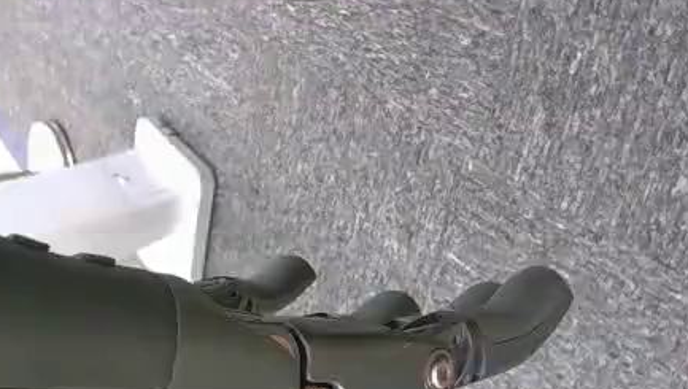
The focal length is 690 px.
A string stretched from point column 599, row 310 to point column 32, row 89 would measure 1.692 m.
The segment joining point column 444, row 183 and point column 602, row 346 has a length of 0.247 m.
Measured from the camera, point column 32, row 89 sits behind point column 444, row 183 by 1.106 m.
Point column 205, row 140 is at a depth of 1.194 m.
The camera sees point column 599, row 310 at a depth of 0.649 m.
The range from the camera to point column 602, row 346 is 0.651 m.
